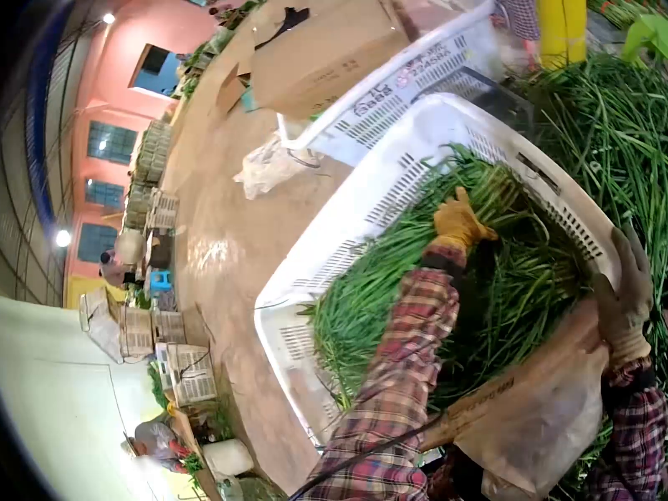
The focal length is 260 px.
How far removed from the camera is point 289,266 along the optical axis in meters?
0.57

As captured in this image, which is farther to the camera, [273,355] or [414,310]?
[273,355]

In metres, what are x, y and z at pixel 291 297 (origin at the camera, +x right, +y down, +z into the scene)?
(-0.104, 0.115, 0.618)

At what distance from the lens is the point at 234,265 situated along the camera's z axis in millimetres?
1406

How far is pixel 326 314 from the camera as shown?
636 millimetres

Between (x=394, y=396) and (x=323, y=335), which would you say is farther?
(x=323, y=335)

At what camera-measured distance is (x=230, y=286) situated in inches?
56.39

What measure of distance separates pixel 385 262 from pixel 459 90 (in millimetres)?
516

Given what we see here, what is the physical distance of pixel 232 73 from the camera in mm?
1863

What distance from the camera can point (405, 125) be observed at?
404mm

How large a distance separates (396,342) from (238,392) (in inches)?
56.60

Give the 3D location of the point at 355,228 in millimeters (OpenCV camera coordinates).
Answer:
(48, -48, 574)

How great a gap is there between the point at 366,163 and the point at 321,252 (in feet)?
0.75

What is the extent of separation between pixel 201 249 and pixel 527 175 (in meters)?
1.99

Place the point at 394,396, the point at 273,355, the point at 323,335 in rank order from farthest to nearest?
the point at 323,335, the point at 273,355, the point at 394,396

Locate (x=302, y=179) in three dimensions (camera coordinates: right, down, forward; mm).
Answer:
(-138, -306, 1077)

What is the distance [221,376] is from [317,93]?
65.02 inches

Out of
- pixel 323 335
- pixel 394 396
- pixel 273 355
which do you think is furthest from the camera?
pixel 323 335

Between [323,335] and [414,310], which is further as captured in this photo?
[323,335]

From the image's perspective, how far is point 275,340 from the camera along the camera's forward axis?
599mm

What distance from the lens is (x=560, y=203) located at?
263mm

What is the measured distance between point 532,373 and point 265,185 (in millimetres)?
1211

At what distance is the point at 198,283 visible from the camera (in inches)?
69.83
